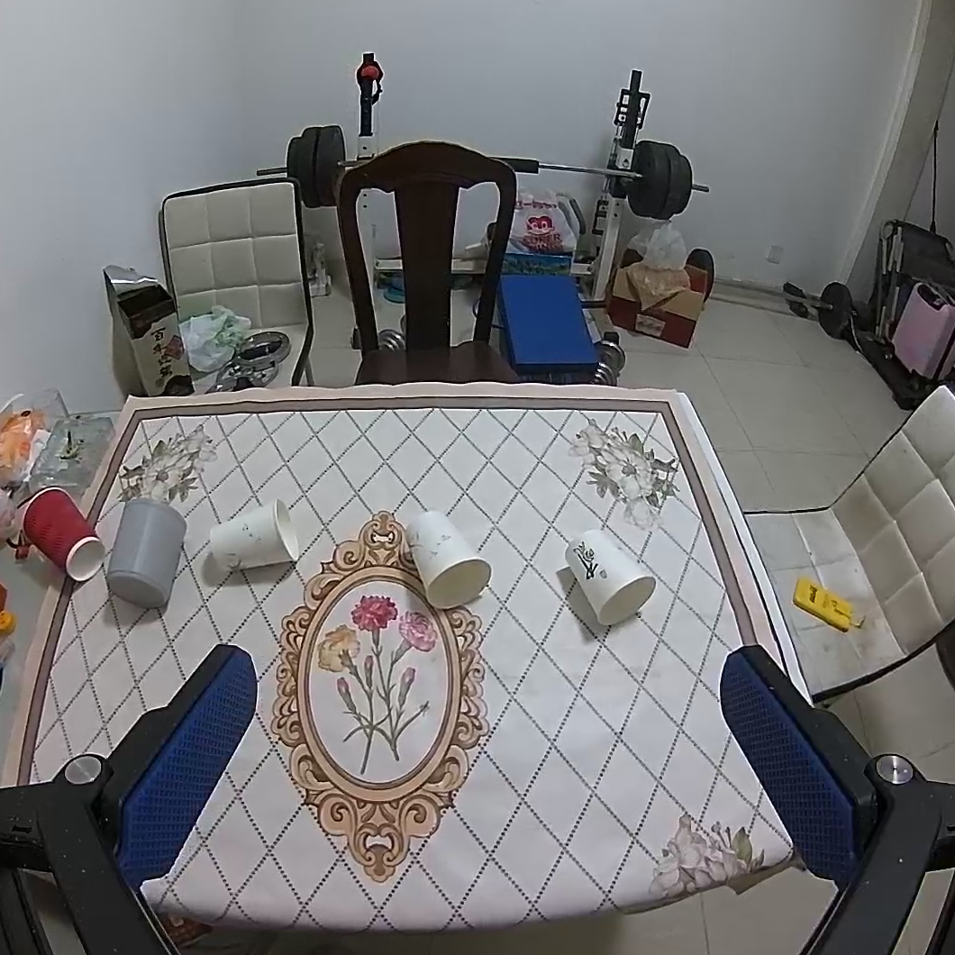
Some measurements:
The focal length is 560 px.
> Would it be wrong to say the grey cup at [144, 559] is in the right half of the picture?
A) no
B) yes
B
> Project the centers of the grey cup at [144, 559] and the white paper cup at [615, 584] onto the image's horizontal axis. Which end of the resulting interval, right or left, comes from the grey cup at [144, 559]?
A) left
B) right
A
